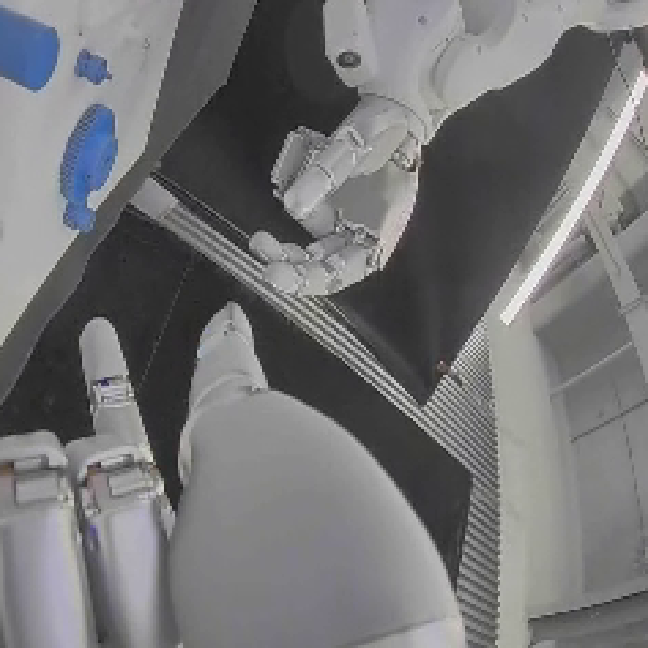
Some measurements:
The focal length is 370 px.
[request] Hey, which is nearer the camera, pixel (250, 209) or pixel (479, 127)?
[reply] pixel (479, 127)
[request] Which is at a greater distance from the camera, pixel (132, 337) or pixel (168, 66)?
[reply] pixel (132, 337)
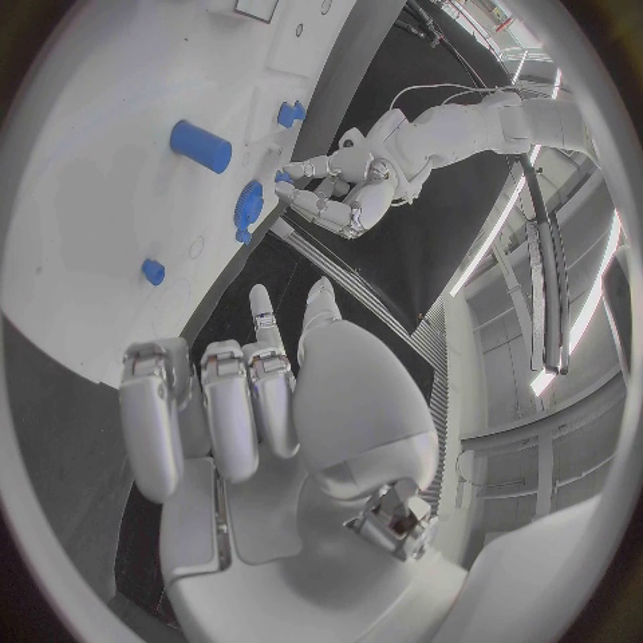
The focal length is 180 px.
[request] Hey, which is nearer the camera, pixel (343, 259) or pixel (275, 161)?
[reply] pixel (275, 161)
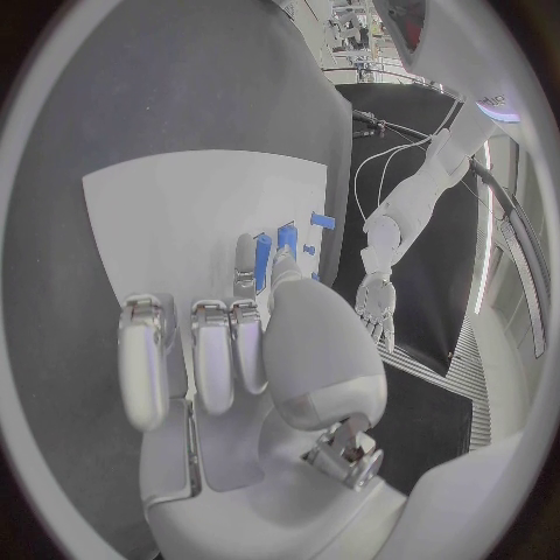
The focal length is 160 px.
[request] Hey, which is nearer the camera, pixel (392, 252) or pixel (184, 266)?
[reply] pixel (184, 266)
